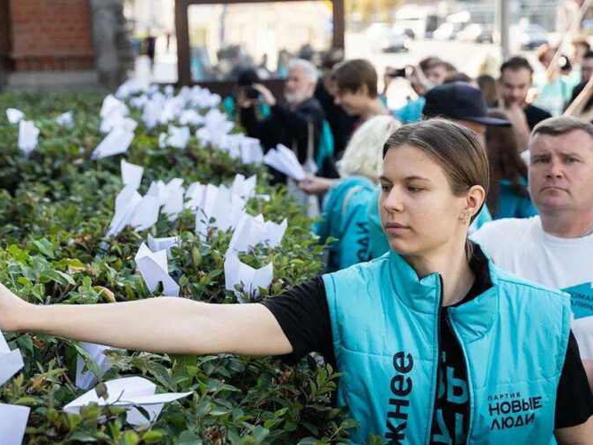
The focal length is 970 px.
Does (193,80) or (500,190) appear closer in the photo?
(500,190)

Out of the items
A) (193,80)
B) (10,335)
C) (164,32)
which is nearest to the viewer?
(10,335)

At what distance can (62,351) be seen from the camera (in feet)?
7.24

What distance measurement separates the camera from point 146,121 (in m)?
7.43

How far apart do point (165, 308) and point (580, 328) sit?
1.76m

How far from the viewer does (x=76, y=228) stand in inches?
145

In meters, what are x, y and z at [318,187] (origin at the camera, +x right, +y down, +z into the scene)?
(0.13, -0.21, 5.76)

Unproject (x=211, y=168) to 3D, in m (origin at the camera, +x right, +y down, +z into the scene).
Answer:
(-0.50, -0.32, 5.68)

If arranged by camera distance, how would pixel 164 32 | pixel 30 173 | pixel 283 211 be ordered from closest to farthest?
pixel 283 211 < pixel 30 173 < pixel 164 32

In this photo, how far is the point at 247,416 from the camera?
79.4 inches

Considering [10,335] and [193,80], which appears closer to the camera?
[10,335]

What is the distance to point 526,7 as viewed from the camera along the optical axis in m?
63.6

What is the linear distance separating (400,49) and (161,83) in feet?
119

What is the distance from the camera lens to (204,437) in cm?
191

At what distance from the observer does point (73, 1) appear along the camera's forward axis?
16110 mm

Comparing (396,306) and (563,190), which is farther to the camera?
(563,190)

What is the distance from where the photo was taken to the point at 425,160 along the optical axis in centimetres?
244

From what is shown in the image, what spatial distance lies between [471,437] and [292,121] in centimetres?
589

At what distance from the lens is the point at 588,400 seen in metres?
2.49

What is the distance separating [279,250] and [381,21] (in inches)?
2784

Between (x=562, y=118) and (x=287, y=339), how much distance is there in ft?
6.27

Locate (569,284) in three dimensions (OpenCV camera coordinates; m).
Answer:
(0.96, 0.22, 3.44)

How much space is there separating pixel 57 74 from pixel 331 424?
14.7 meters
